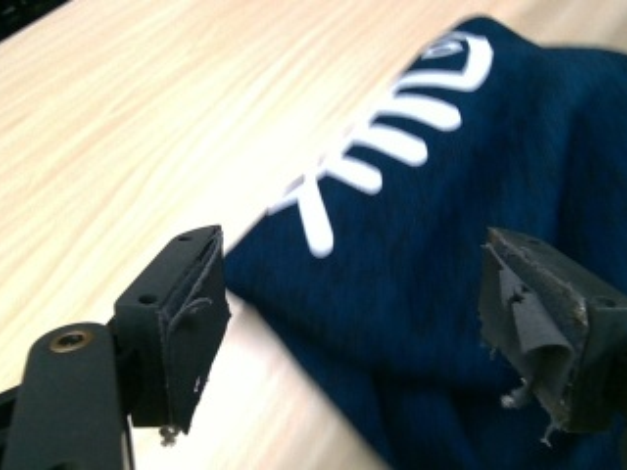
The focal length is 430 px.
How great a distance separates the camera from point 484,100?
0.17 meters

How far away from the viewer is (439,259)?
0.513 ft

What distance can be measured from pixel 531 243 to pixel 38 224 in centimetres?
24.9

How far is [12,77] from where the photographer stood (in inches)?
12.76

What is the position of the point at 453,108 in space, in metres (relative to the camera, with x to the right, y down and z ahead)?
(0.058, -0.052, 0.174)

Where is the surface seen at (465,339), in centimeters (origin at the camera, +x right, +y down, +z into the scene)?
(5.2, 3.6, 14.6)

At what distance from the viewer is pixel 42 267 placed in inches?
8.67

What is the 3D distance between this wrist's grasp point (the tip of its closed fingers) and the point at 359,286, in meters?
0.04

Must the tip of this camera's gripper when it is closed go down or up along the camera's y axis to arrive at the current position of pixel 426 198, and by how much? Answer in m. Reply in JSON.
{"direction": "up", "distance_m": 0.020}

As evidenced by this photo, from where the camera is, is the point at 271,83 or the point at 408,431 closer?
the point at 408,431

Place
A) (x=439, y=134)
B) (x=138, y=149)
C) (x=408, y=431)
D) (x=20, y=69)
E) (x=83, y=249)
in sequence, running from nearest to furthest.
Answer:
(x=408, y=431) < (x=439, y=134) < (x=83, y=249) < (x=138, y=149) < (x=20, y=69)

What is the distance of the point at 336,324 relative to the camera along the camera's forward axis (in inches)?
6.02

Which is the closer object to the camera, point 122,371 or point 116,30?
point 122,371

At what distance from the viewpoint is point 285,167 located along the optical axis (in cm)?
23.8

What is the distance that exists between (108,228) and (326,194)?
0.13 metres

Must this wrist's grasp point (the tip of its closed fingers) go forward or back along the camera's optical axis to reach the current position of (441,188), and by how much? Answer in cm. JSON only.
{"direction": "forward", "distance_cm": 5.0}

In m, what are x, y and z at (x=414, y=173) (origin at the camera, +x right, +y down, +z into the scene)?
(0.039, -0.024, 0.164)

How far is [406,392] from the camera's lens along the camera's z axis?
0.15 meters

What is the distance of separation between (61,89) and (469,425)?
1.100ft

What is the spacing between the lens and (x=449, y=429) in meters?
0.14

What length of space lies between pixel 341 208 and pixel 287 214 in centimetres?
2.2

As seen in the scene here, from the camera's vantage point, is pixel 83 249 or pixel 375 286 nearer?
pixel 375 286

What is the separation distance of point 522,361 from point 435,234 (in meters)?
0.08

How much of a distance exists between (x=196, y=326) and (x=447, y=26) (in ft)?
0.94

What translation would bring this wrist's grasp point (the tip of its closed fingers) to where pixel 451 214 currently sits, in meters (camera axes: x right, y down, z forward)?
(0.042, -0.014, 0.049)

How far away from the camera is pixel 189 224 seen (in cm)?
22.4

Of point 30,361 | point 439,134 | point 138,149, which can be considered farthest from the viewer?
point 138,149
